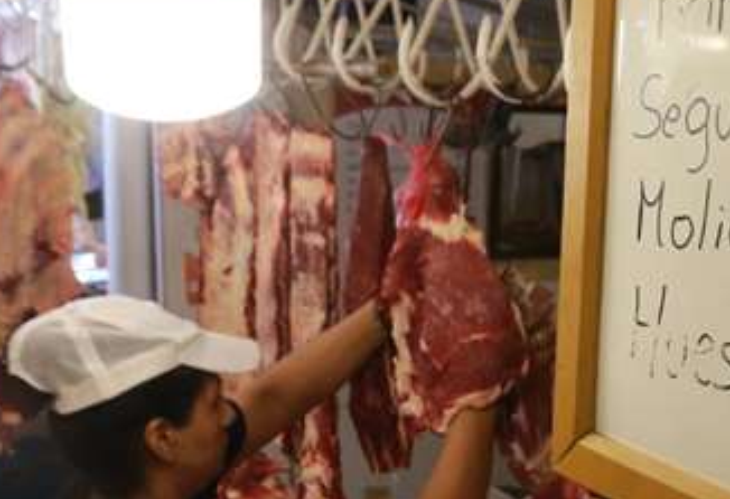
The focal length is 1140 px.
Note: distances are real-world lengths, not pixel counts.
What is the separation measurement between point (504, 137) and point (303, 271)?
68 centimetres

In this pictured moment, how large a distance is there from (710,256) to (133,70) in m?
0.74

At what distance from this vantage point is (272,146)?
2539 mm

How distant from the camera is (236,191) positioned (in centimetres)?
270

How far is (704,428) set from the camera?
887 mm

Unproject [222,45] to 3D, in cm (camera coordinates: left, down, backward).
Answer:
(16, -23, -138)

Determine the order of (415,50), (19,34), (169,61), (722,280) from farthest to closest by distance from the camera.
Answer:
(19,34), (415,50), (169,61), (722,280)

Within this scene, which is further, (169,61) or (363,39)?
(363,39)

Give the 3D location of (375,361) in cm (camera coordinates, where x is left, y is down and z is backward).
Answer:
(-2, 21, -210)

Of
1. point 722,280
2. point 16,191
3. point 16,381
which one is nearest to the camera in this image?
point 722,280

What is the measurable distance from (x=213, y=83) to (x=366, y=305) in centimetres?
77

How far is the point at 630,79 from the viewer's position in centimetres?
96

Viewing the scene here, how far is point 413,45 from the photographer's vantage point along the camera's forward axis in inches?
70.6

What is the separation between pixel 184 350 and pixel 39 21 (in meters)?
2.90

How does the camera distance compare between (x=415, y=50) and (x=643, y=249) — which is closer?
(x=643, y=249)

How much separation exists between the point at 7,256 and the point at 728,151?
9.75ft

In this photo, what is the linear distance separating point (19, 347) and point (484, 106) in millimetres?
860

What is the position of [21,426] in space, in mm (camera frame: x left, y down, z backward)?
(1217, 635, -4133)

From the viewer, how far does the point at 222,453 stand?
6.56ft

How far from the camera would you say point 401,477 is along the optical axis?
12.9 feet

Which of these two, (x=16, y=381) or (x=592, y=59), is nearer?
(x=592, y=59)

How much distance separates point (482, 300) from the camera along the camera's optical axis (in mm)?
1620

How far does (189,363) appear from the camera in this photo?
1834 mm
